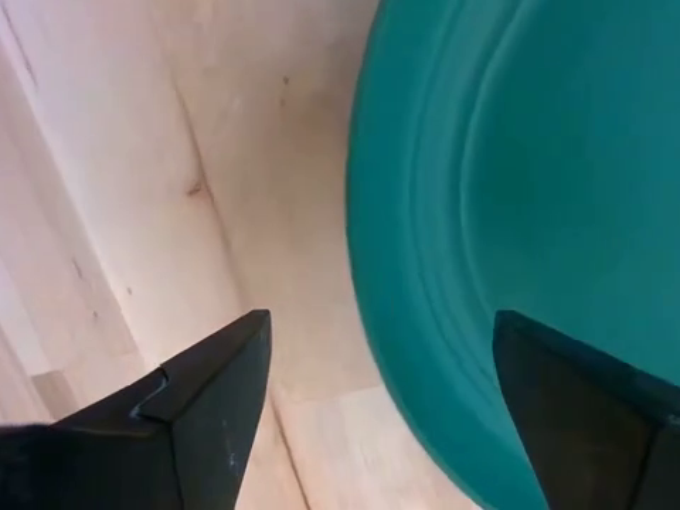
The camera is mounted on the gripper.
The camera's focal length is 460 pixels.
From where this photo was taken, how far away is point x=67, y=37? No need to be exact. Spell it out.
Five inches.
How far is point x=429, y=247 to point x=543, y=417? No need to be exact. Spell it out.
Two inches.
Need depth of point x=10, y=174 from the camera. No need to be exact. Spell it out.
Six inches.
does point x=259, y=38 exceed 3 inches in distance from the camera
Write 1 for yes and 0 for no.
1
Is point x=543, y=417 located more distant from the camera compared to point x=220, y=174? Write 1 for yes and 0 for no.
0
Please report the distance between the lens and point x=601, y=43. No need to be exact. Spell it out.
Five inches.
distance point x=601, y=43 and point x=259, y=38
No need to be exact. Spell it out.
Four inches.
